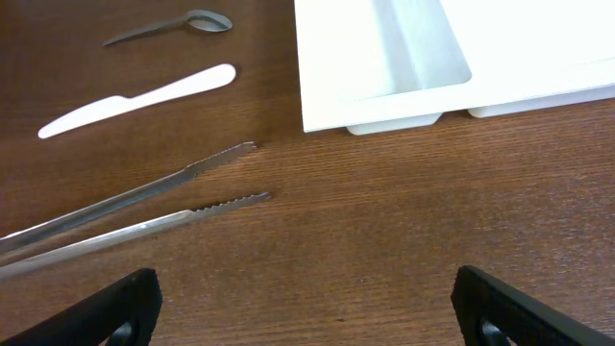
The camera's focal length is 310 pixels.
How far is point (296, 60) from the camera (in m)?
0.254
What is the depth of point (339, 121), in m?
0.162
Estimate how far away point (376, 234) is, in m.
0.179
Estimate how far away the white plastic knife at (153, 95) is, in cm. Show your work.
True size ≈ 17.5 cm
Edges: (41, 128), (236, 71)
Apparent size = √((236 − 41)² + (128 − 71)²) = 203 px
Distance = focal length × true size / apparent size = 310 × 17.5 / 203 = 26.7 cm
